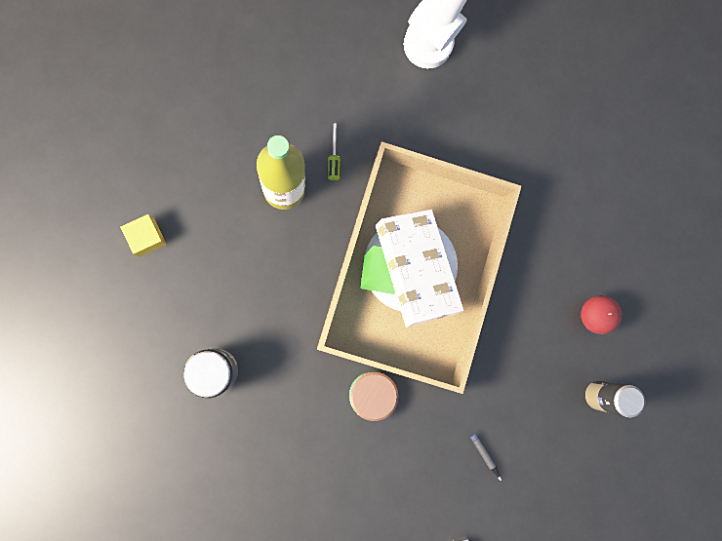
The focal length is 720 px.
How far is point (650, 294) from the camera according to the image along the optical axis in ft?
4.468

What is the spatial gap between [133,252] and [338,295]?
36.1cm

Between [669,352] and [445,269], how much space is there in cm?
47.4

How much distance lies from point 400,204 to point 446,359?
29.6 centimetres

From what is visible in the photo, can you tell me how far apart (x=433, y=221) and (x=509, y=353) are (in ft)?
0.950

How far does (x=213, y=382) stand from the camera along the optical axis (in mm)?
1167

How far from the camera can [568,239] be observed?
1.360m

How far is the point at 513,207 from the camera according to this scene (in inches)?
50.39

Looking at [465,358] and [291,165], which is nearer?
[291,165]

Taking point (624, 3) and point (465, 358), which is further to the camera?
point (624, 3)

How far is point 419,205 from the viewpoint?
4.399 ft

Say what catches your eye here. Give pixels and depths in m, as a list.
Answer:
- can (374, 396): 1.270 m
- bottle (281, 173): 1.105 m
- jar (210, 372): 1.168 m
- screwdriver (334, 160): 1.315 m

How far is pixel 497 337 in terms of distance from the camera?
133.2 centimetres

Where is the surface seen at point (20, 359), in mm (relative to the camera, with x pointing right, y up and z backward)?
(-596, -155, -1263)

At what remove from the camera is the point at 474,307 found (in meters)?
1.316

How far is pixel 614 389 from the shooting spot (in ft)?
4.014

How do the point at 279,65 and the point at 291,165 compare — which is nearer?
the point at 291,165

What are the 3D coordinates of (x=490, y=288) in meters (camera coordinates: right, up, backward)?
(0.225, -0.031, -1.263)
